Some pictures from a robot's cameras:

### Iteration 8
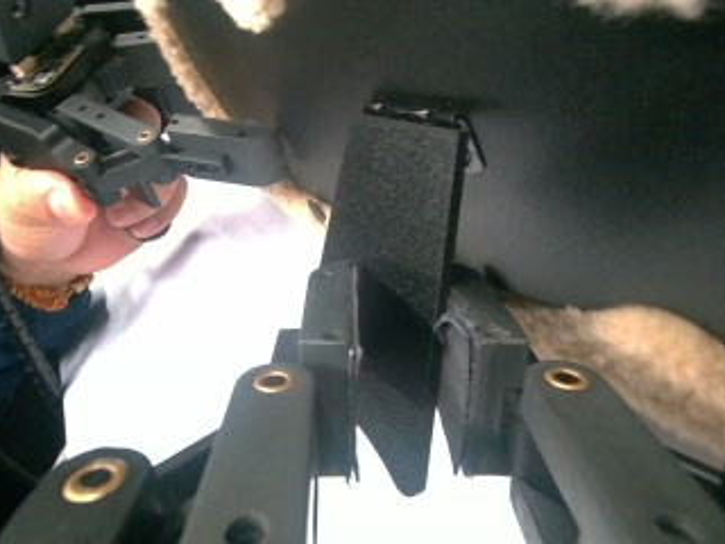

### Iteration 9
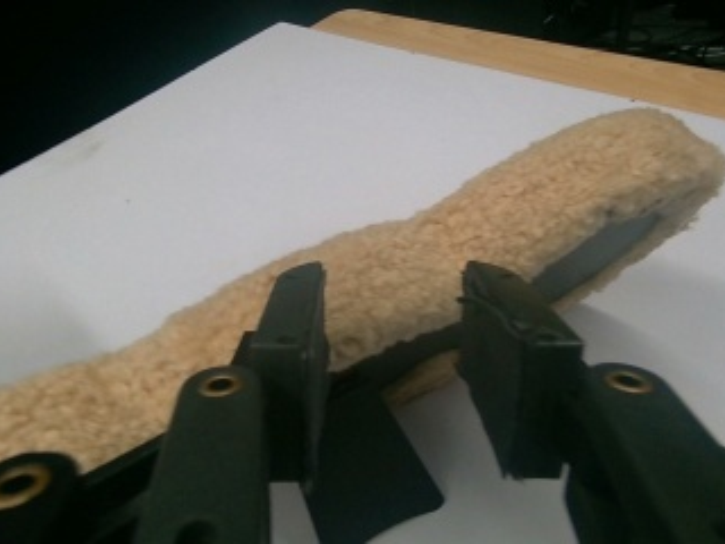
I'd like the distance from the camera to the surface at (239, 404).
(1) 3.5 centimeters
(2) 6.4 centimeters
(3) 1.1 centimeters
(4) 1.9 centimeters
2

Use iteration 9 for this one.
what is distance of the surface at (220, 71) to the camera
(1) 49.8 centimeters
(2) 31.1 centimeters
1

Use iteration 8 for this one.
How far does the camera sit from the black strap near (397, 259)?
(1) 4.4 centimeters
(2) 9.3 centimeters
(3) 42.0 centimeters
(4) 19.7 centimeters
2

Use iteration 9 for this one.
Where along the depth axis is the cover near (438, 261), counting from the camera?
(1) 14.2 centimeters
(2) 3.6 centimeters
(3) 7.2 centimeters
1

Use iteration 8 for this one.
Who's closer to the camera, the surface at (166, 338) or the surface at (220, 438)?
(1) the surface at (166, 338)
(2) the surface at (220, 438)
2

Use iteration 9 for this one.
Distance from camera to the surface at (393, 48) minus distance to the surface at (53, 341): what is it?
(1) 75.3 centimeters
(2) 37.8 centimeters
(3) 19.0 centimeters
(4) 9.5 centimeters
3

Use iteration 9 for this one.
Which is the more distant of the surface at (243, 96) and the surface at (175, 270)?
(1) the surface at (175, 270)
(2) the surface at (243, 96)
2

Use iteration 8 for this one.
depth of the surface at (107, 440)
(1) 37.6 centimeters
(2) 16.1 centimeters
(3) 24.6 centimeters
3

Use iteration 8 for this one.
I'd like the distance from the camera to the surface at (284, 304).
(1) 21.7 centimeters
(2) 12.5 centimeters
1

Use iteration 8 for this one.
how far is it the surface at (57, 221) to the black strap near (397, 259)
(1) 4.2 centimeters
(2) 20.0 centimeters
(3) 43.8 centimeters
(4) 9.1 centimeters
2

